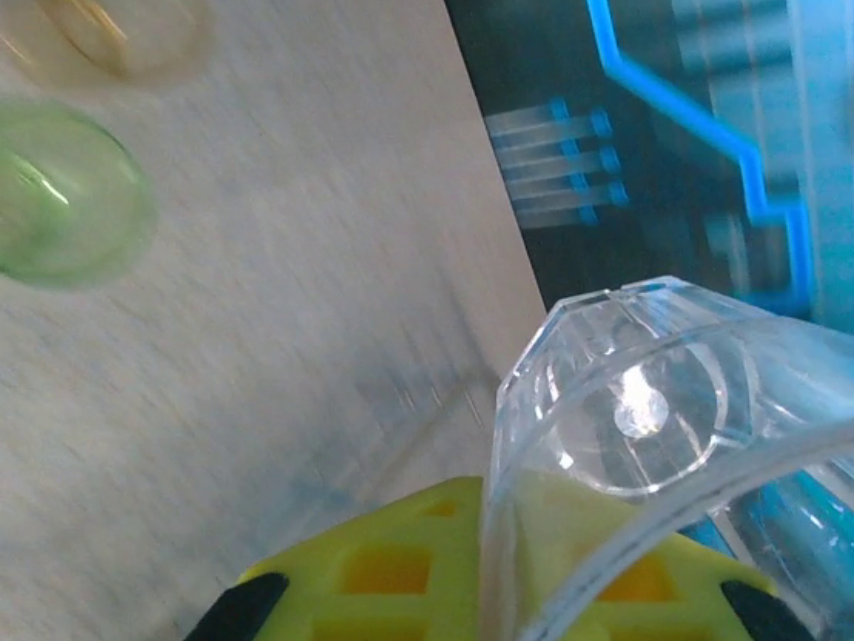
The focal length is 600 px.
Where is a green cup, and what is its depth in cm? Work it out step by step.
Location: (77, 207)
Edge pixels: (77, 113), (77, 285)
Size in pixels = 285 - 113 = 172 px
Real size: about 9.2 cm
Depth = focal length * real size / size in pixels = 600 * 9.2 / 172 = 32.1 cm
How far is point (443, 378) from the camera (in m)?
0.571
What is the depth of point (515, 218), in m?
0.683
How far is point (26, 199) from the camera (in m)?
0.299
